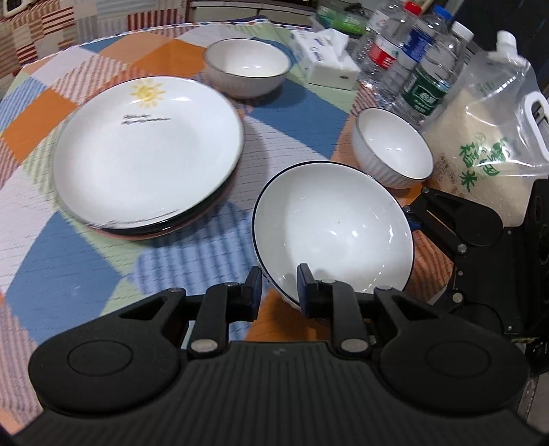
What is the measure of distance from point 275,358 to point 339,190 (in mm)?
165

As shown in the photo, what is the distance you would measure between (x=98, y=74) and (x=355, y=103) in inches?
18.12

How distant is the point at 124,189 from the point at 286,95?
0.903ft

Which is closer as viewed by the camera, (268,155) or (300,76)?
(268,155)

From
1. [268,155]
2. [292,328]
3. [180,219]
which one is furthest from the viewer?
[268,155]

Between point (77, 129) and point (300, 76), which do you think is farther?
point (300, 76)

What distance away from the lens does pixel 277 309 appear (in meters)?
0.22

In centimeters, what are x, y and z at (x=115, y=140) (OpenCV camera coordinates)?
(-18.3, -8.3, 23.9)

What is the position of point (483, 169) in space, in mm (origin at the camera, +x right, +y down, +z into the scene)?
(250, -53, 235)

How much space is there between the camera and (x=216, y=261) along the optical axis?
0.758ft

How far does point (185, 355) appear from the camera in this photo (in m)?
0.06

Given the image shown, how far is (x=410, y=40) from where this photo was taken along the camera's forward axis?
0.31 m

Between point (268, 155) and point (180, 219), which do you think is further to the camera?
point (268, 155)

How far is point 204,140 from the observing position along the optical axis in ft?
0.85

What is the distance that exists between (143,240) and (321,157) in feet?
0.77

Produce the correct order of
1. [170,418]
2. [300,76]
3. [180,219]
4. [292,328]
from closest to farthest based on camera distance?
[170,418] → [180,219] → [292,328] → [300,76]

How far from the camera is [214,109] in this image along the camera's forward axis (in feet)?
0.87

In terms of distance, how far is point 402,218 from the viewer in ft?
0.63

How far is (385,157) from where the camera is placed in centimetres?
33.9

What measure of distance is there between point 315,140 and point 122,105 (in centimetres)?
25.7

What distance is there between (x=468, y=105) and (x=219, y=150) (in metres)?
0.32

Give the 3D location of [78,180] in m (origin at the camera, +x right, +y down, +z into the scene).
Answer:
(-0.201, -0.033, 0.201)

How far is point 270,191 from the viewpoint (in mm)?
188
